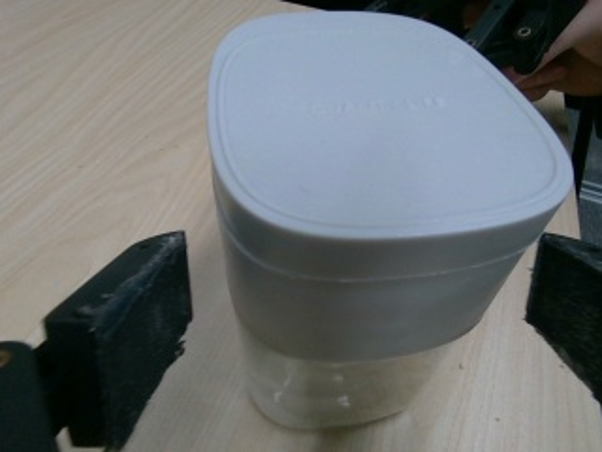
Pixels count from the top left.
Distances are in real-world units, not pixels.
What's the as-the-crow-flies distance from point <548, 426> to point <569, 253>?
approximately 11.1 cm
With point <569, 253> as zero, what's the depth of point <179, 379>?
approximately 8.3 cm
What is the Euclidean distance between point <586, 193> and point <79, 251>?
approximately 140.2 cm
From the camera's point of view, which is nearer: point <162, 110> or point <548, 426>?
point <548, 426>
